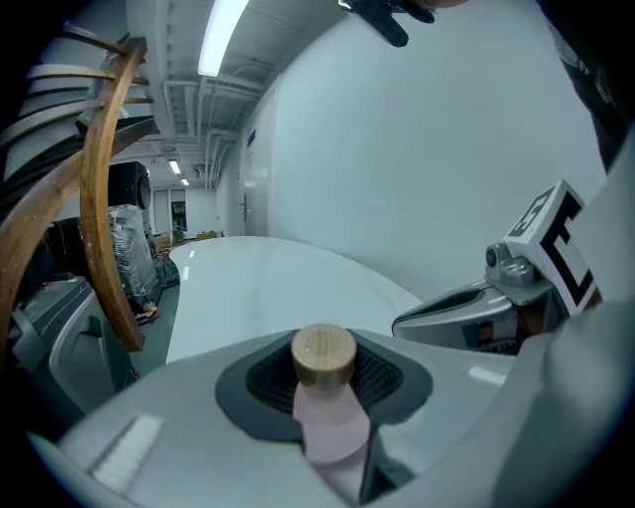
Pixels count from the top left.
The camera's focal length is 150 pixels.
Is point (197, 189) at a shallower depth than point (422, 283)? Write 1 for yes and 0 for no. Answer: 0
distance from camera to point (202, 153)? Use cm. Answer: roughly 235.7 cm
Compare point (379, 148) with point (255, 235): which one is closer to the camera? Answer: point (379, 148)
